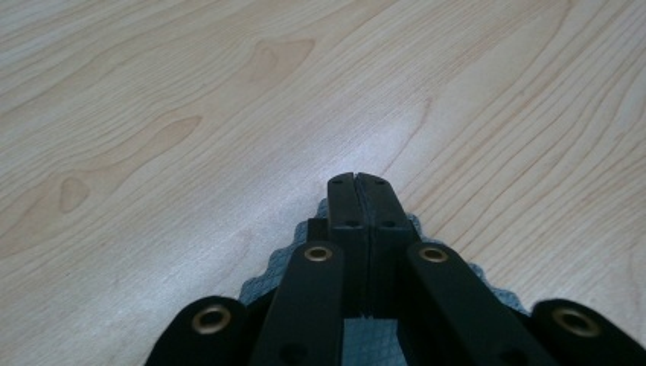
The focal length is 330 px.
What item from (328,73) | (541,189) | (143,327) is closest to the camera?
(143,327)

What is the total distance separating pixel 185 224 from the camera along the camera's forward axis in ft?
0.414

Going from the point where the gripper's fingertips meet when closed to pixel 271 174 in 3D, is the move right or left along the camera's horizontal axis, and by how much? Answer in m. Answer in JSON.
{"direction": "left", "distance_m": 0.030}

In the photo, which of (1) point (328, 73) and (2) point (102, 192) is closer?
(2) point (102, 192)

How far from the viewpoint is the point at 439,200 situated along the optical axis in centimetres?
13.0

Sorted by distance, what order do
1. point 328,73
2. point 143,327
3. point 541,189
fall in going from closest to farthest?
point 143,327 < point 541,189 < point 328,73

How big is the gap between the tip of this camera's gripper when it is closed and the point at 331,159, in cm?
3.0

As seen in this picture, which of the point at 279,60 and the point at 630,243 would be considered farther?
the point at 279,60

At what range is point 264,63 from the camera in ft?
0.520

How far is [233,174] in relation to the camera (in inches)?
5.31

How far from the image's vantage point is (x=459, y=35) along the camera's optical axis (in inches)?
6.56

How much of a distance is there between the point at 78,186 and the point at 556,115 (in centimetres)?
20.6

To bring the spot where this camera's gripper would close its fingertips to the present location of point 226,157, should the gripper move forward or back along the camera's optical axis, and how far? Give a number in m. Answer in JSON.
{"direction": "forward", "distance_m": 0.024}

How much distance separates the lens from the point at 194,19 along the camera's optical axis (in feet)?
0.560

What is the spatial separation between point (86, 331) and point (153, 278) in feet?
0.086

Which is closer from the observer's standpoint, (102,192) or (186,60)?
(102,192)

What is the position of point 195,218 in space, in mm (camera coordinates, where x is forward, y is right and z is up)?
(127, -49, -14)

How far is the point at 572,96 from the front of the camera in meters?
0.151

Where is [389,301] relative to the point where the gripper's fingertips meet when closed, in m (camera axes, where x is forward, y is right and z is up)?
(-0.035, 0.006, -0.021)

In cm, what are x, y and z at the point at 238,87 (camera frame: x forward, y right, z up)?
(15.3, -3.9, 4.4)

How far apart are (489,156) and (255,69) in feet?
0.369

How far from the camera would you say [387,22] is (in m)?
0.170

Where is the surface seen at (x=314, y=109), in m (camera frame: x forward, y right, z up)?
(0.148, -0.004, 0.033)

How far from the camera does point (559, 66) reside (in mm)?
158

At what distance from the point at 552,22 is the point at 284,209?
0.169 metres

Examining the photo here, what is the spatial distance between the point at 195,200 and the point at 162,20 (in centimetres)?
10.5

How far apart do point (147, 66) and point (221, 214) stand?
0.286 feet
